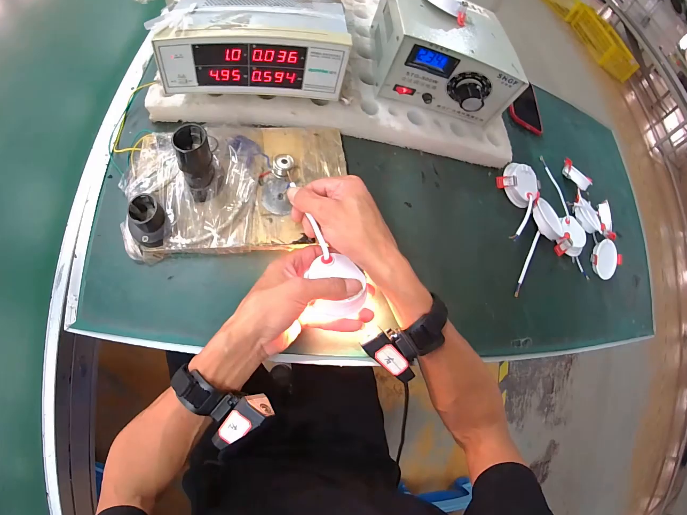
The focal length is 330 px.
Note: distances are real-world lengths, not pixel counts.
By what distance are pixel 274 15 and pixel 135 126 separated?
26.1 centimetres

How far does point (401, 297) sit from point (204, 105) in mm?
339

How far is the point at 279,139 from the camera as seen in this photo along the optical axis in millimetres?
403

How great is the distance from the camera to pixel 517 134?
536 millimetres

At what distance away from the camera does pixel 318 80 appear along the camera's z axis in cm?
33.3

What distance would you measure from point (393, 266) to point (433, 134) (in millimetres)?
236

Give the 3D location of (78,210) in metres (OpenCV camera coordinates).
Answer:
(-0.363, -0.068, 0.343)

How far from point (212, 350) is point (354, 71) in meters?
0.422

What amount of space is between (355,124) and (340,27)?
0.140 meters

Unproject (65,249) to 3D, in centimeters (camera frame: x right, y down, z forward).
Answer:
(-37.2, -1.2, 32.7)

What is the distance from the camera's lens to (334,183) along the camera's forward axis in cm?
33.8

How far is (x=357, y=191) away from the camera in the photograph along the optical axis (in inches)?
12.84

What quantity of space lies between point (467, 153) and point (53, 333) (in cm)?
64.0

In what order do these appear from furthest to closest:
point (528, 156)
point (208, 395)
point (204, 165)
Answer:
1. point (528, 156)
2. point (204, 165)
3. point (208, 395)

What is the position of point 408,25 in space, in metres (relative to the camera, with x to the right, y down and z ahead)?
(0.089, -0.270, 0.312)

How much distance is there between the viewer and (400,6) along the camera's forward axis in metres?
0.322

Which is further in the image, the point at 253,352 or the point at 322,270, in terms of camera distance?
the point at 322,270

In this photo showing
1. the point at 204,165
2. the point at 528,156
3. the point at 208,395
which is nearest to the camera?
the point at 208,395

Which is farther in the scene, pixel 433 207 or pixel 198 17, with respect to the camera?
pixel 433 207

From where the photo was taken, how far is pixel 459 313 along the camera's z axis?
1.376ft

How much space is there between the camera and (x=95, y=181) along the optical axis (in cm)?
35.0

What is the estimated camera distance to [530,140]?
0.540m
